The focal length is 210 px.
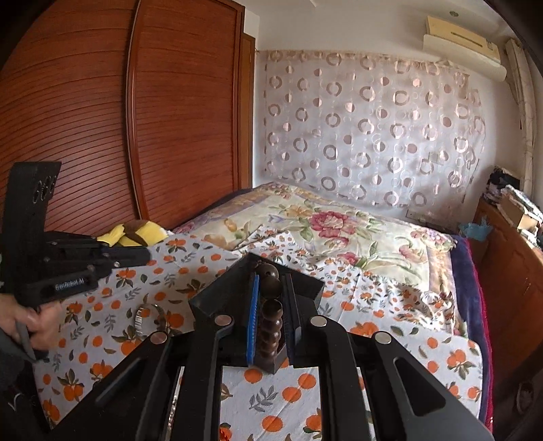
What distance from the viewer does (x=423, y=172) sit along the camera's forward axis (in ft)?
4.864

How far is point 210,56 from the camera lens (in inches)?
33.00

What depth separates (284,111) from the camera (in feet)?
6.350

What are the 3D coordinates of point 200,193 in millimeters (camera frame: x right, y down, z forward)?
(-403, -207, 1153)

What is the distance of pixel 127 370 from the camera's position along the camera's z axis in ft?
0.149

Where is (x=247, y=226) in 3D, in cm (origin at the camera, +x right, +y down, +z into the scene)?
(-11.0, -1.1, 100.9)

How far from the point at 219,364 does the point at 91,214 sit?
3.088 ft

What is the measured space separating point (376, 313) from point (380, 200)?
6.071 ft

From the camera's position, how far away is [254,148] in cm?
229.9

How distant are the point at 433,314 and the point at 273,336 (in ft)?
2.260

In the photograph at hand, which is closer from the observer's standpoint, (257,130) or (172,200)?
(172,200)

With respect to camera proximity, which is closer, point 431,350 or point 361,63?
point 431,350

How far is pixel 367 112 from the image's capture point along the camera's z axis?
1.541 m

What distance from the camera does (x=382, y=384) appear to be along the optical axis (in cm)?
4.8

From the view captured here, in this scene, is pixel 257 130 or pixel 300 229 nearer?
pixel 300 229

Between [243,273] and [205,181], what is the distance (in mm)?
978

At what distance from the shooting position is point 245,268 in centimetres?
31.8

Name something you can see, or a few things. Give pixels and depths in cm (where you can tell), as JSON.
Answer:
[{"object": "silver metal bangle", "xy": [149, 317]}, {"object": "black square box", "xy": [217, 299], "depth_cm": 27.8}, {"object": "orange-print bedspread", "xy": [302, 400], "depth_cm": 17.2}, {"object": "dark brown wooden bead bracelet", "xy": [270, 326]}]
